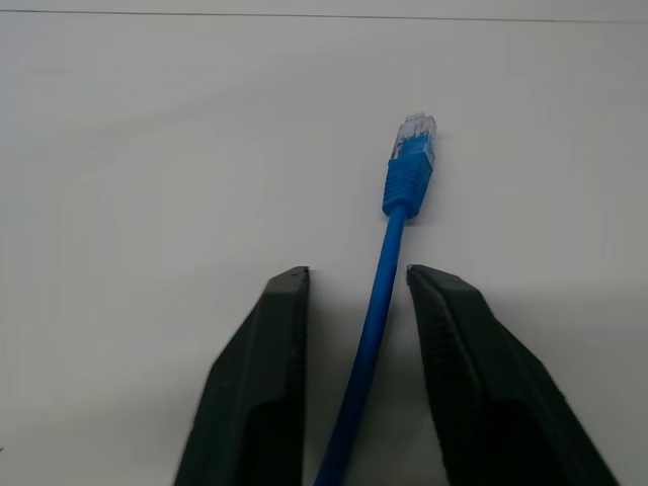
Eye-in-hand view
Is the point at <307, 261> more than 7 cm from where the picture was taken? Yep.
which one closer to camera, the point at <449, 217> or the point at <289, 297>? point at <289, 297>
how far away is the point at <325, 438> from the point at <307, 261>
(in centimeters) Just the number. 4.7
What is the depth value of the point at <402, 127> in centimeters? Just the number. 13.7
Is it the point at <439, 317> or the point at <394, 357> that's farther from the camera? point at <394, 357>
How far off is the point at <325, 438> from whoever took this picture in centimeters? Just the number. 8.7
